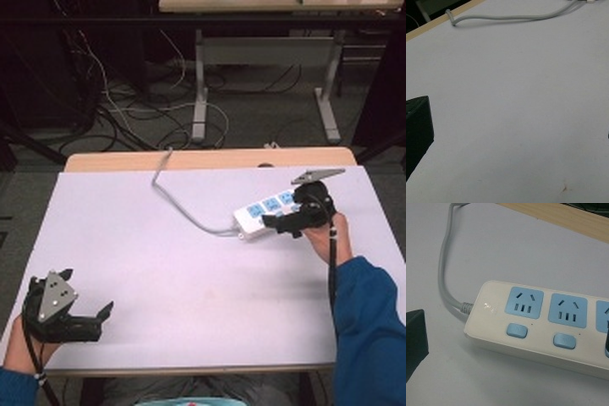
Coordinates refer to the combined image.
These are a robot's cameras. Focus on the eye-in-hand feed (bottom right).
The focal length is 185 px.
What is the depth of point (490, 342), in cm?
16.6
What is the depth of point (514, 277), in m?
0.243
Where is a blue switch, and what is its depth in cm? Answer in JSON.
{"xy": [517, 329], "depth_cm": 16.7}
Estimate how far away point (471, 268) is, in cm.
26.0
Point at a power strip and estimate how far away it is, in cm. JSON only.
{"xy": [549, 326], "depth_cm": 16.8}
